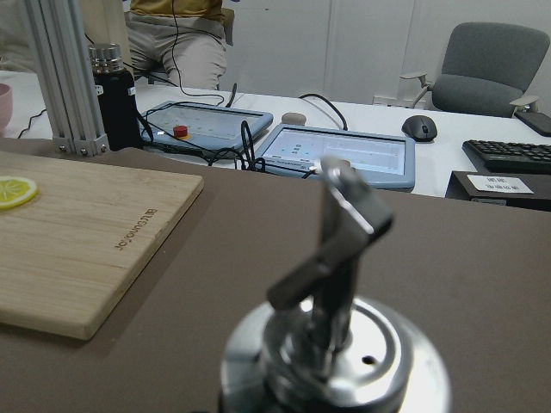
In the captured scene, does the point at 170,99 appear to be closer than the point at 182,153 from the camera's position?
No

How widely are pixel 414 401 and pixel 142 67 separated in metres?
1.589

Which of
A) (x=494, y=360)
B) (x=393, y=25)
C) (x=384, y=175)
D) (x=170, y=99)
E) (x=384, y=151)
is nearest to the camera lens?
(x=494, y=360)

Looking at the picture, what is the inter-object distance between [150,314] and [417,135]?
2.484 feet

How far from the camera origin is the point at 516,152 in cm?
78.5

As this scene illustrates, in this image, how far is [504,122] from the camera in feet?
3.339

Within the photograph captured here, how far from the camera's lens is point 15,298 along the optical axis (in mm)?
303

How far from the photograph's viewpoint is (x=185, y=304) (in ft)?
1.060

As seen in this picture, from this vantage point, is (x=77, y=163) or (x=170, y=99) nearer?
(x=77, y=163)

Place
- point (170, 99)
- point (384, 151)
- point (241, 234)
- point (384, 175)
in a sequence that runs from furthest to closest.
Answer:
point (170, 99)
point (384, 151)
point (384, 175)
point (241, 234)

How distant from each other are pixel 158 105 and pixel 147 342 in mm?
803

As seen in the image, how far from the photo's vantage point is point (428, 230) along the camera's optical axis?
1.387 ft

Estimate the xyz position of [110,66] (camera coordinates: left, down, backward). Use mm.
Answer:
(257, -215, -616)

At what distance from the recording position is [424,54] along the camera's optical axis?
83.04 inches

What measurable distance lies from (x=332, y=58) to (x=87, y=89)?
6.294 feet

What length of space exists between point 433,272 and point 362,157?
408 mm

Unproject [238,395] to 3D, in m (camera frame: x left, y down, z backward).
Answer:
(0.017, 0.084, -0.175)

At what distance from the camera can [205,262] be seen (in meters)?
0.368

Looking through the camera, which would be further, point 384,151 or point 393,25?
point 393,25

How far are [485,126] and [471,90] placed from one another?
100.1cm

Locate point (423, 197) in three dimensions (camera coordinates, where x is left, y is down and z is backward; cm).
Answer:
(-17.7, -0.9, -48.0)

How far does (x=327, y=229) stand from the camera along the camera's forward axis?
0.158 meters

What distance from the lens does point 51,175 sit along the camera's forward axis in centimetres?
46.8
